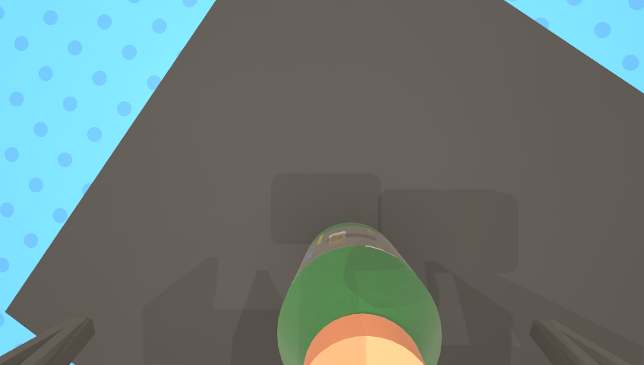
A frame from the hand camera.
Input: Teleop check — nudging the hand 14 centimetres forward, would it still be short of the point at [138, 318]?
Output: no
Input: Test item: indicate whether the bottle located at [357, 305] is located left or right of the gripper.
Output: right
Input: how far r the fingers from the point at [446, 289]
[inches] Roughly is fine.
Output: 5
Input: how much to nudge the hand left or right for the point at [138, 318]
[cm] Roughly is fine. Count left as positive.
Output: 10
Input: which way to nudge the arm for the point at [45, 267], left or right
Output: left
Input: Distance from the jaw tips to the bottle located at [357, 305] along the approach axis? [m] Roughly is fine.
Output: 0.01
